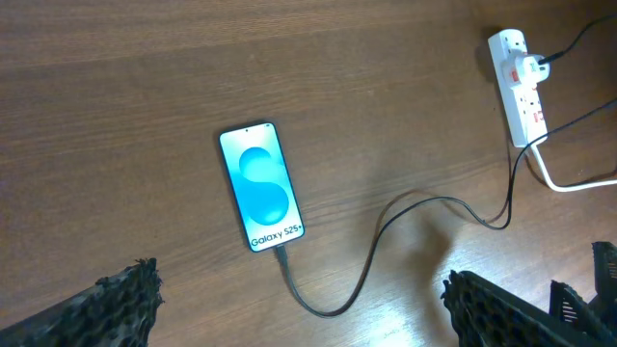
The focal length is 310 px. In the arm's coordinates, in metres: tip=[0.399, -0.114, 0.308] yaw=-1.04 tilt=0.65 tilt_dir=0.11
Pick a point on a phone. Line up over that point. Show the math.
Phone: pixel (266, 202)
Spot straight below the gripper: (232, 229)
Error right in the image ≈ 0.042 m
Error up in the image ≈ 0.034 m
Image right, in the arm's axes = (cos(yaw), sin(yaw)) = (cos(-1.04), sin(-1.04)) = (0.506, -0.862)
Image up, in the arm's axes = (-sin(yaw), cos(yaw)) = (0.862, 0.506)
Move = error right × image right + error up × image up = 0.042 × (0.506, -0.862) + 0.034 × (0.862, 0.506) = (0.051, -0.019) m
Target = tip + move = (0.399, -0.114) + (0.051, -0.019) = (0.450, -0.133) m
Distance to move = √(0.051² + (-0.019)²) = 0.054 m
Lined up to begin with (within 0.02 m)? 0.054 ≥ 0.02, so no
